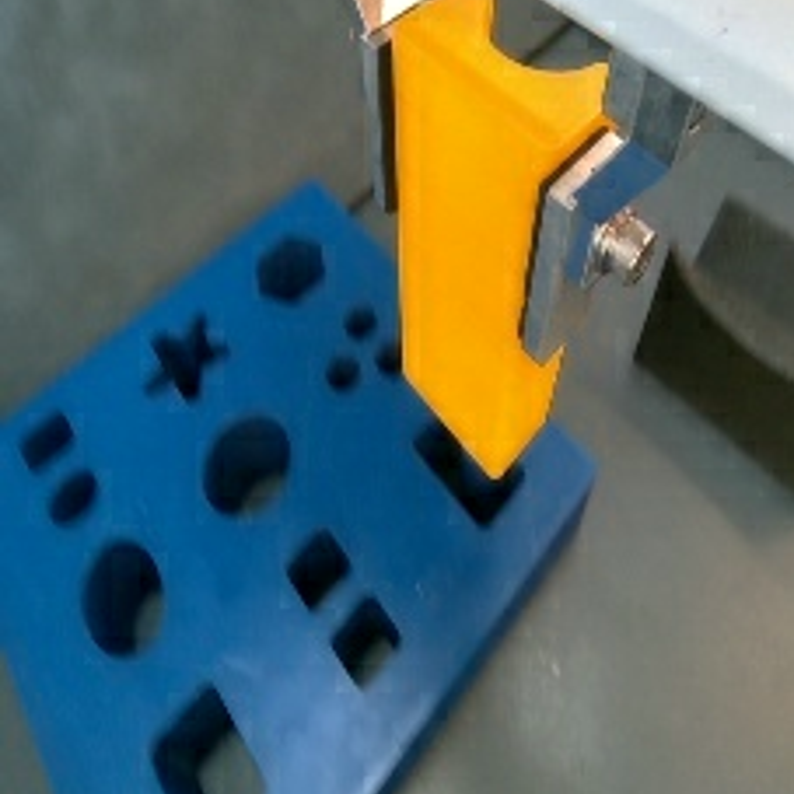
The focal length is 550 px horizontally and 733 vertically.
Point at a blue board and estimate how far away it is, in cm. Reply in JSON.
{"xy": [274, 421], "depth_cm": 27.7}
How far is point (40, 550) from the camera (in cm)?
24.8
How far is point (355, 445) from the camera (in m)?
0.27
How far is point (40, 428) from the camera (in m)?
0.28
